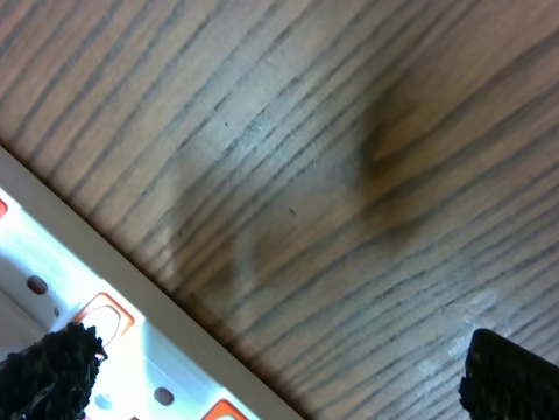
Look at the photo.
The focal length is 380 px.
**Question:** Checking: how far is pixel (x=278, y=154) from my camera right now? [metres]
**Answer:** The depth is 0.125 metres.

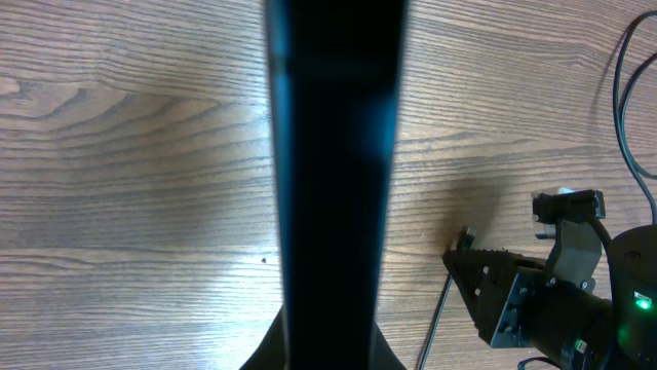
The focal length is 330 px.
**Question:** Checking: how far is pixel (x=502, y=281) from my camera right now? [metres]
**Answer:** The depth is 0.248 metres.

